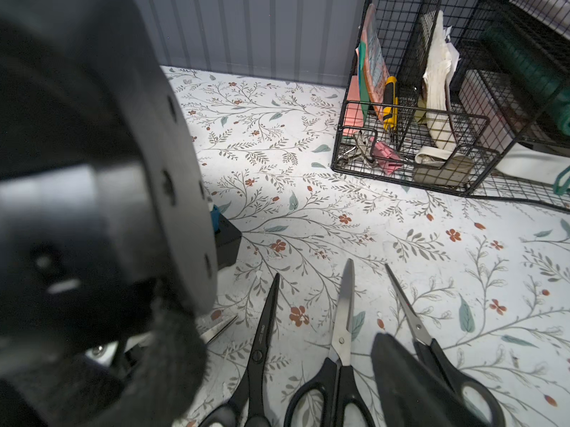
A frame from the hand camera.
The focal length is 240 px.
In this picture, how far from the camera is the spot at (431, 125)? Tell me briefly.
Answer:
The camera sees the spot at (431, 125) at a depth of 328 millimeters.
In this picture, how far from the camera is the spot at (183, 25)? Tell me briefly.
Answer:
The camera sees the spot at (183, 25) at a depth of 535 millimeters.
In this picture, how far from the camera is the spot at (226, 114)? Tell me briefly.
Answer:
The camera sees the spot at (226, 114) at a depth of 451 millimeters.
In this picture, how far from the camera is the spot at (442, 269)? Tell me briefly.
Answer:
The camera sees the spot at (442, 269) at a depth of 266 millimeters.
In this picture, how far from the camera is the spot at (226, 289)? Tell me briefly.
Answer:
The camera sees the spot at (226, 289) at a depth of 250 millimeters.
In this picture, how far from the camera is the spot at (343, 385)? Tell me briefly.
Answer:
The camera sees the spot at (343, 385) at a depth of 194 millimeters.
